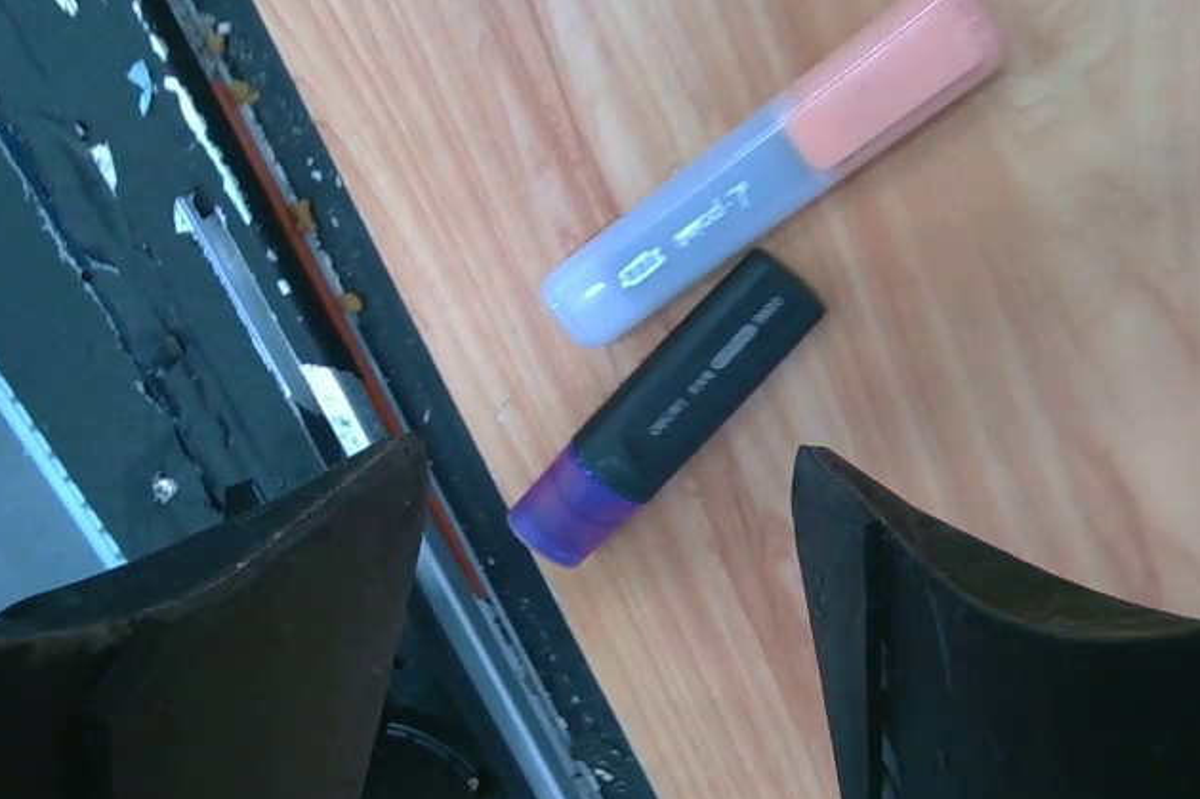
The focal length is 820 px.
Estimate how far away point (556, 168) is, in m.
0.207
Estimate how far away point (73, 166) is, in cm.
23.6
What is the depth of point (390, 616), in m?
0.129
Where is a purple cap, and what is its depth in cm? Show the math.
Location: (571, 512)
Edges: (534, 482), (601, 542)
Apparent size = sqrt((601 - 534)^2 + (542 - 482)^2) = 90 px
Physical size: about 2.5 cm
Depth = focal length * physical size / apparent size = 820 * 2.5 / 90 = 22.8 cm
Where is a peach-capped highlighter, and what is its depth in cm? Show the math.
Location: (924, 50)
Edges: (555, 315), (984, 10)
Apparent size = sqrt((984 - 555)^2 + (315 - 10)^2) = 526 px
Physical size: about 11.6 cm
Depth = focal length * physical size / apparent size = 820 * 11.6 / 526 = 18.1 cm
